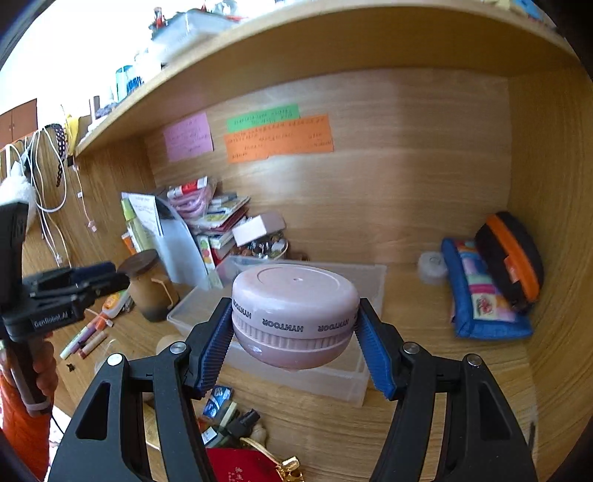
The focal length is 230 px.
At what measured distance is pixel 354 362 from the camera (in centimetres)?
24.7

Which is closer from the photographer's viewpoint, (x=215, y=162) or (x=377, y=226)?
(x=377, y=226)

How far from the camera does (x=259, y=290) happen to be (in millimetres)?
93

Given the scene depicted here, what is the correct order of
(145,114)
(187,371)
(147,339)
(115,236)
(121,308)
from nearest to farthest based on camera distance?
(187,371) → (145,114) → (147,339) → (121,308) → (115,236)

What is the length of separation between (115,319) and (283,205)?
442 millimetres

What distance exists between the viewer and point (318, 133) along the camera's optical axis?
0.339m

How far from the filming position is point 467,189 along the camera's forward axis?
0.285 m

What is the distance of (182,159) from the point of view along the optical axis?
0.453 meters

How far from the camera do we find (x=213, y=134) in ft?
1.304

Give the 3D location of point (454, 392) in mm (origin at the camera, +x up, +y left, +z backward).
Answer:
(-53, -59, -55)

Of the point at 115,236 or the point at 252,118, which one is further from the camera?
the point at 115,236

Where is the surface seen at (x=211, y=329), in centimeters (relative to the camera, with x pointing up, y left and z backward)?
(-3.5, 3.4, -8.7)

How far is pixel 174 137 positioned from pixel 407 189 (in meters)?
0.490

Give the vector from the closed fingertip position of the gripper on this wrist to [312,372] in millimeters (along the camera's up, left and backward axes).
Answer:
(-76, -16, -54)

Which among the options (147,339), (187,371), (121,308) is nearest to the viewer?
(187,371)

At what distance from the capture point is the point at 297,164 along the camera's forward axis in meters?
0.380

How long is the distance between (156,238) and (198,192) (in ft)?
0.478

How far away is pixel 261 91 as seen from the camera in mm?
323

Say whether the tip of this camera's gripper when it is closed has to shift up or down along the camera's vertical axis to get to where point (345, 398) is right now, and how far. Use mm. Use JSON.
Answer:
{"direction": "down", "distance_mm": 124}

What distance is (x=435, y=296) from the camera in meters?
0.307

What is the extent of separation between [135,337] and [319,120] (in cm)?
49.8

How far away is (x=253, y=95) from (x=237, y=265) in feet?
0.998

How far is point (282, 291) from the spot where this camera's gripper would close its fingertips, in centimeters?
3.9

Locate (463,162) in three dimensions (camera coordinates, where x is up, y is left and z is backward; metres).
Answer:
(0.132, -0.270, -0.268)

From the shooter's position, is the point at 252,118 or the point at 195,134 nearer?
the point at 252,118

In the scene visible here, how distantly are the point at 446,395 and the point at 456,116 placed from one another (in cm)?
37.7

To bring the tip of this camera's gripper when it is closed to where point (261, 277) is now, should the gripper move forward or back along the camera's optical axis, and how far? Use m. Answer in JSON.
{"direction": "back", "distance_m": 0.021}
